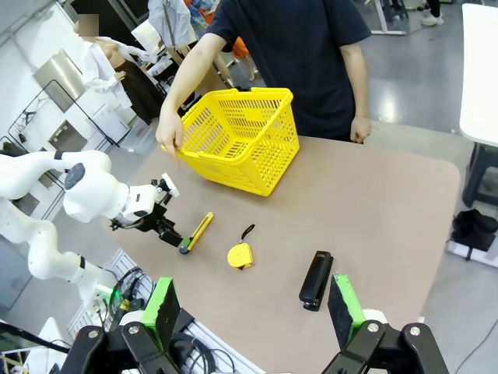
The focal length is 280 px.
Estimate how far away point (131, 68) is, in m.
2.067
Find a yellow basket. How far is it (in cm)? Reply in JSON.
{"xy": [246, 157], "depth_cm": 60.0}
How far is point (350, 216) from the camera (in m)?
0.610
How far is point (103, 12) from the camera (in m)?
3.044
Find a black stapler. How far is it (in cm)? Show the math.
Location: (317, 276)
Edge pixels: (305, 277), (326, 283)
Size in pixels = sqrt((326 - 305)**2 + (283 - 277)**2) = 22 px
Physical size ~ 4.2 cm
Depth = focal length * physical size / size in pixels = 280 * 4.2 / 22 = 53.5 cm
